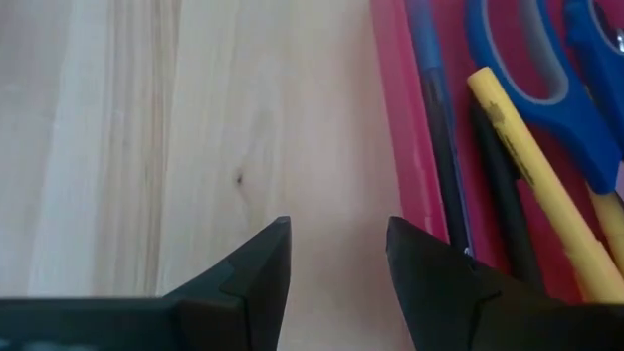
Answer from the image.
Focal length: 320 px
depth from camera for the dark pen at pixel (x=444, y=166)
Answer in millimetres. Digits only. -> 113
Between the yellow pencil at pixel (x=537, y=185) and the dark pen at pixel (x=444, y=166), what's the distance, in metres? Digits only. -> 0.032
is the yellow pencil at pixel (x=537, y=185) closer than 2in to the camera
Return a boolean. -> false
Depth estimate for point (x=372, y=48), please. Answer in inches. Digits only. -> 5.4
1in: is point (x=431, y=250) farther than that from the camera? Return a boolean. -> true
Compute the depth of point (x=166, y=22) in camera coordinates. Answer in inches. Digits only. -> 5.4
